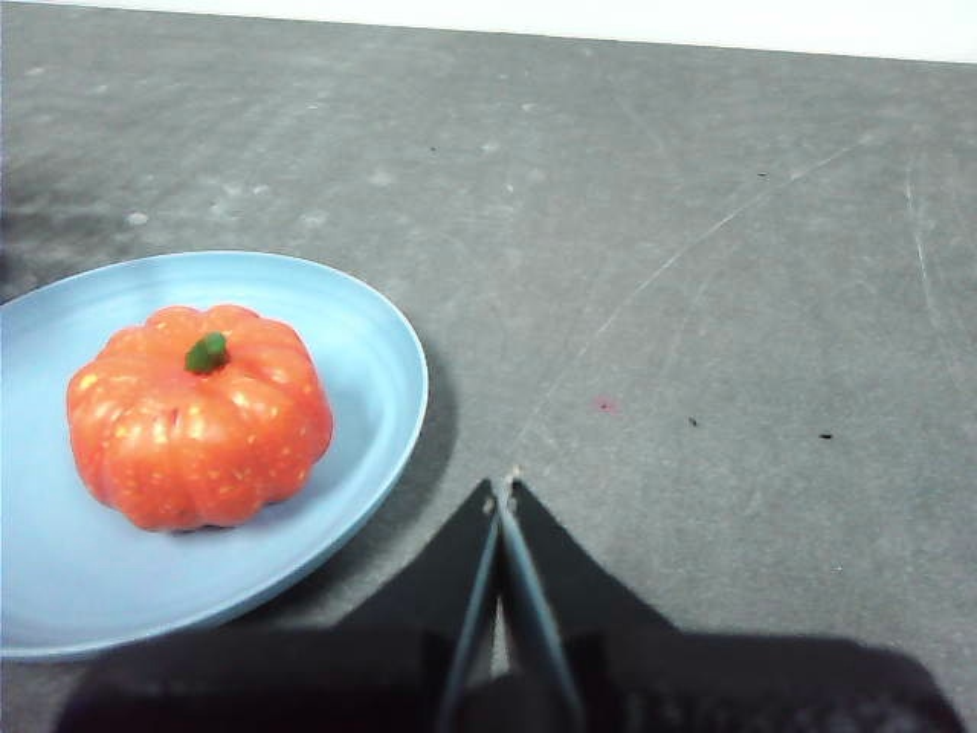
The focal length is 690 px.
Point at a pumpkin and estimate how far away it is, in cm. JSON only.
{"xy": [202, 416], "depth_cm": 20.5}
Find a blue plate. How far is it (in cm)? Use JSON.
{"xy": [93, 584], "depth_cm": 22.2}
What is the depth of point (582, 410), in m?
0.291
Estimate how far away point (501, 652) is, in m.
0.204
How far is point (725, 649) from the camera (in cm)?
5.6
